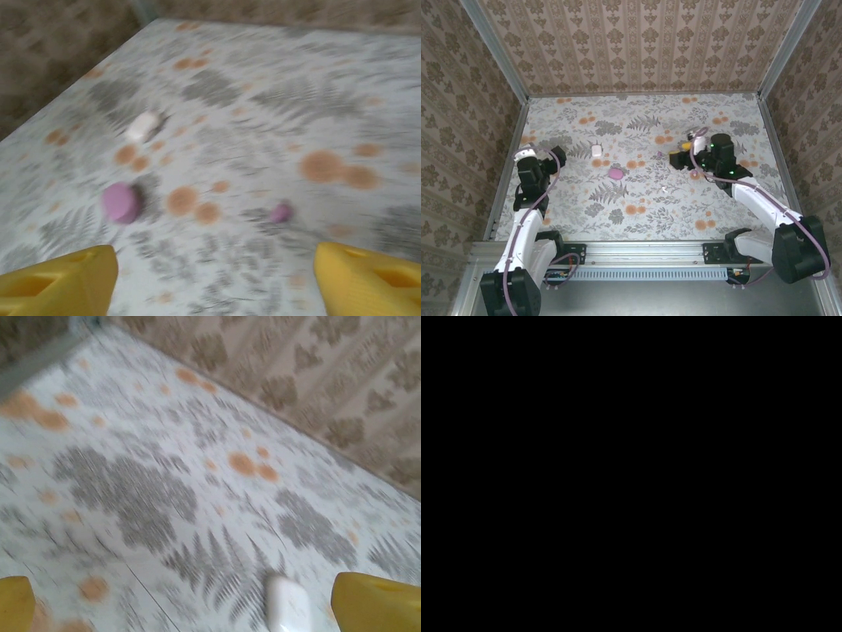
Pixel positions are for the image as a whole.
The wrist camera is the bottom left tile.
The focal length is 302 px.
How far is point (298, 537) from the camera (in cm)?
36.6
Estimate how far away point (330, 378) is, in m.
0.491
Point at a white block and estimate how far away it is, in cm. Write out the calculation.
Location: (287, 607)
Edge pixels: (264, 610), (311, 610)
Span in pixels = 311 − 264 = 47 px
True span ≈ 4.5 cm
Distance = focal length × true span ÷ span in pixels = 302 × 4.5 ÷ 47 = 28.9 cm
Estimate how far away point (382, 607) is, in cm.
7.4
